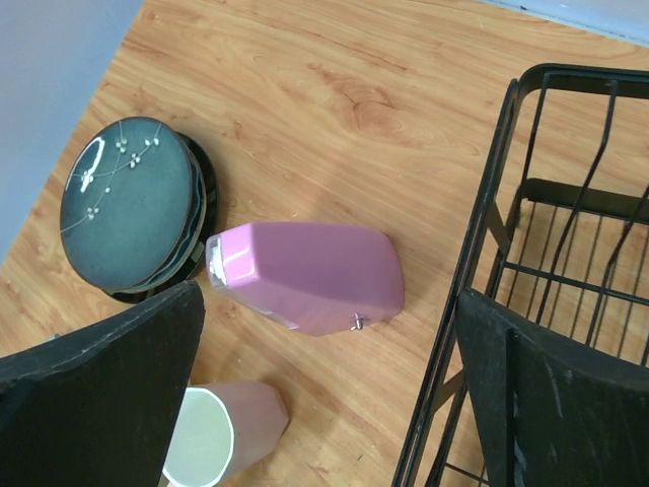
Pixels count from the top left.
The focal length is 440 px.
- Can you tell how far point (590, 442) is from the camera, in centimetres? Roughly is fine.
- Roughly 6 cm
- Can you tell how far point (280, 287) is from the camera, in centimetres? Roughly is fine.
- Roughly 29 cm
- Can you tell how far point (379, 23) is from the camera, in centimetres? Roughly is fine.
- Roughly 49 cm
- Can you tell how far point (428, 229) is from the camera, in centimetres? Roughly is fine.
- Roughly 43 cm
